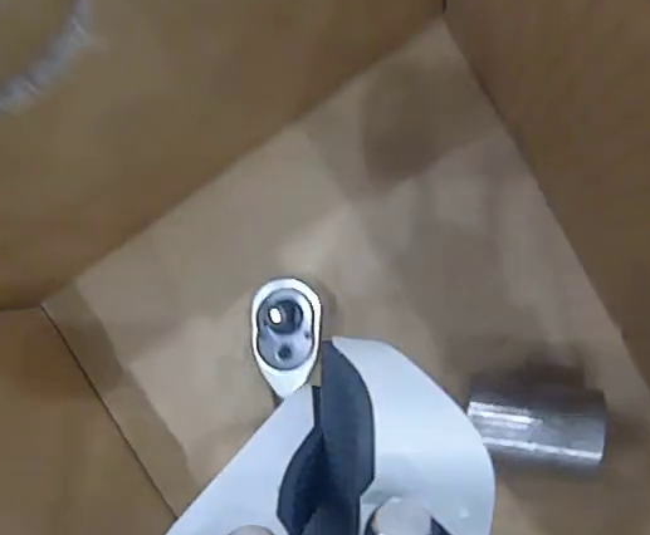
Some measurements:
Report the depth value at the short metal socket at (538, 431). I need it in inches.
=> around 8.5 in
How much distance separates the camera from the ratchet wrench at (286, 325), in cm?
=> around 24.3 cm
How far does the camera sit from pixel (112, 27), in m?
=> around 0.143 m
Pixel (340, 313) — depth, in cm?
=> around 26.0 cm
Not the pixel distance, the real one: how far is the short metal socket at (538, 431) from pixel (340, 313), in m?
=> around 0.094 m
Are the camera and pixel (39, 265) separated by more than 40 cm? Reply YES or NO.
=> NO
